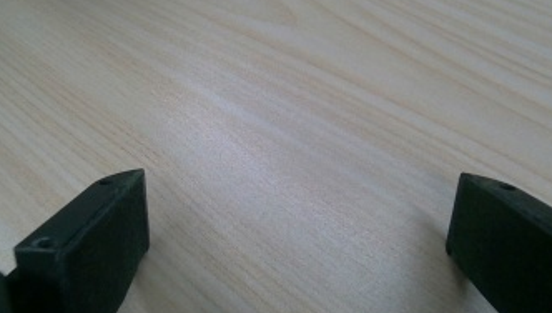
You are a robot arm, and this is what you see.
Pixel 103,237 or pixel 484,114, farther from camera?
pixel 484,114
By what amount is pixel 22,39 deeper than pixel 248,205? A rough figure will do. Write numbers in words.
twenty-nine millimetres
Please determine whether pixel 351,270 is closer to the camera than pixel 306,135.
yes
